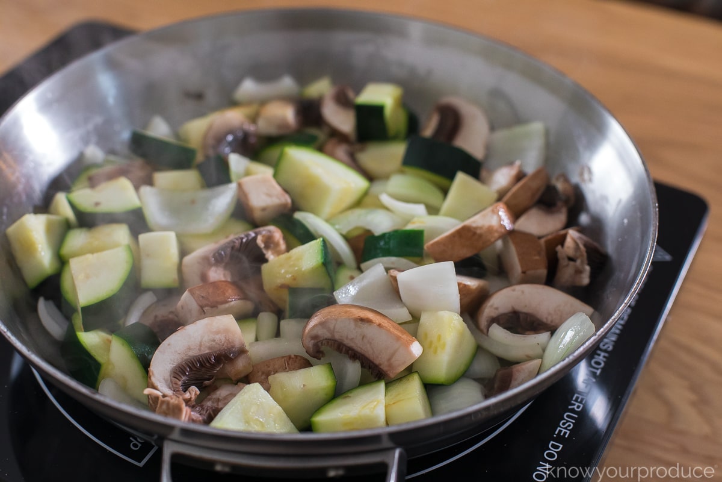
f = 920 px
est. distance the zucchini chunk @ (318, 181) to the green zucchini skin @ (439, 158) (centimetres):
6.8
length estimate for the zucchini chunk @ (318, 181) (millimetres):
47
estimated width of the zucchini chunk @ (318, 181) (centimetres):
3.0
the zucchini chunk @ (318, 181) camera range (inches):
18.6
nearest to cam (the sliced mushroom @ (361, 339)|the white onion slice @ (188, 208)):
sliced mushroom
